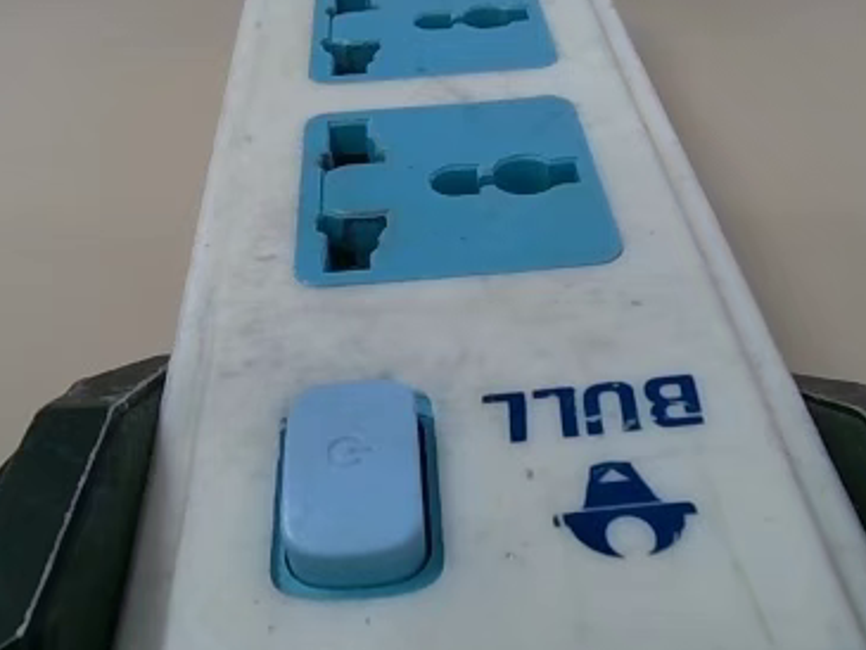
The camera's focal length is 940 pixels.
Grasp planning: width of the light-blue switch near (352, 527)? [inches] 0.4 inches.
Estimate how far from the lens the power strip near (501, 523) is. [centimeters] 6.9 centimeters.
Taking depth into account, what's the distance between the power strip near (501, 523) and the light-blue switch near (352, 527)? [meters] 0.011 meters.
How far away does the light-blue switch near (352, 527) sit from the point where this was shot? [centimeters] 6.6 centimeters.
